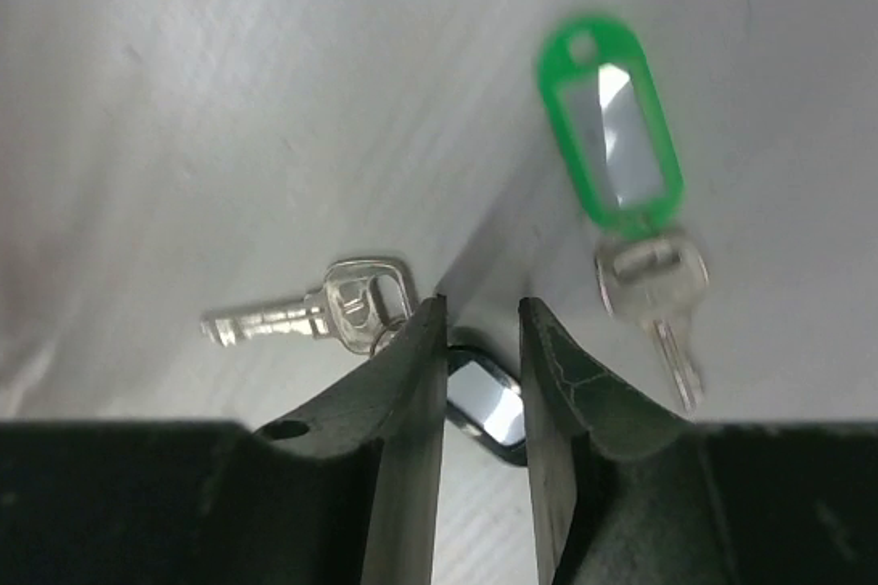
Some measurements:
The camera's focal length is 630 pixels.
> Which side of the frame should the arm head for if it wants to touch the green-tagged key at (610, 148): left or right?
right
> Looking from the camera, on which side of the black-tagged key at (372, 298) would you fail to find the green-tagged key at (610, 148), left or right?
left
